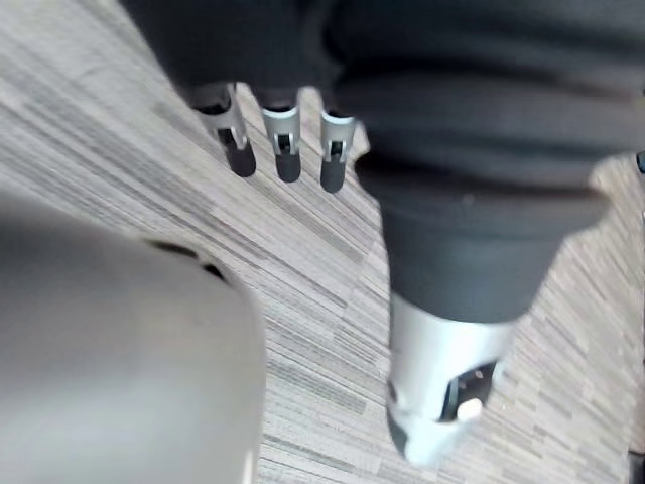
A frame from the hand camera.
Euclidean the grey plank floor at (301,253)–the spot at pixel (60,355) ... 516 mm
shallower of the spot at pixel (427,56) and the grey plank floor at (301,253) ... the spot at pixel (427,56)
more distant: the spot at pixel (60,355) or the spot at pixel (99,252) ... the spot at pixel (99,252)
